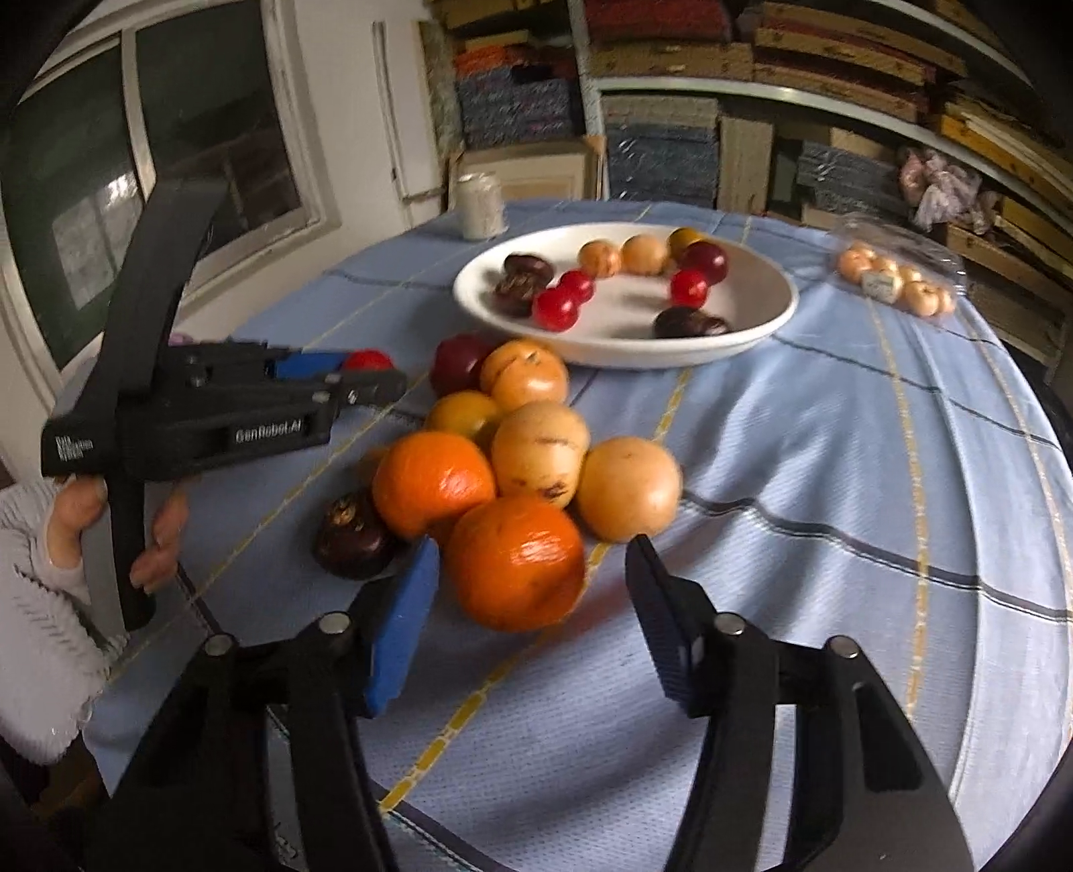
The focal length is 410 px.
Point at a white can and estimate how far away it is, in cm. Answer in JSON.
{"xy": [482, 207], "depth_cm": 46.4}
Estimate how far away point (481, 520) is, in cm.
12.6
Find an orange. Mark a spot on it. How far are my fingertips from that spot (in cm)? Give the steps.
Where the fingertips would meet: at (533, 555), depth ≈ 12.9 cm
Orange: at (516, 552), depth ≈ 11.9 cm
Forward = object depth − fingertip depth = 11.9 − 12.9 = -1.0 cm
Right of the fingertips ≈ -0.5 cm
Down from the fingertips ≈ -0.4 cm
Straight-line distance = √(forward² + right² + down²) = √((-1.0)² + (-0.5)² + (-0.4)²) = 1.2 cm
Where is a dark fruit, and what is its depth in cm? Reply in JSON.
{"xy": [679, 322], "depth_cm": 21.7}
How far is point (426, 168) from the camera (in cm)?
135.7
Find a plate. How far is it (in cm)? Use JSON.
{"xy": [754, 298], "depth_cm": 26.8}
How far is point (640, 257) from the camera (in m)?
0.318
